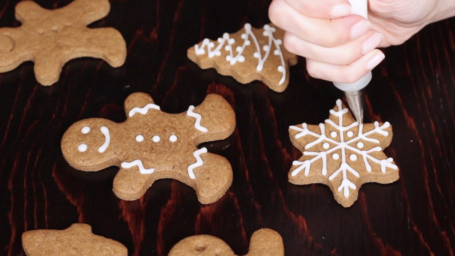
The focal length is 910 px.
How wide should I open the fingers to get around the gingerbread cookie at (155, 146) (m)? 0.065
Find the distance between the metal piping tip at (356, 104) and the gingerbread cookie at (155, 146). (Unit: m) 0.134
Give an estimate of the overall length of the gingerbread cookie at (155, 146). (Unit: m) 0.108
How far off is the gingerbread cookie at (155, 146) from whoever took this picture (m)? 0.598
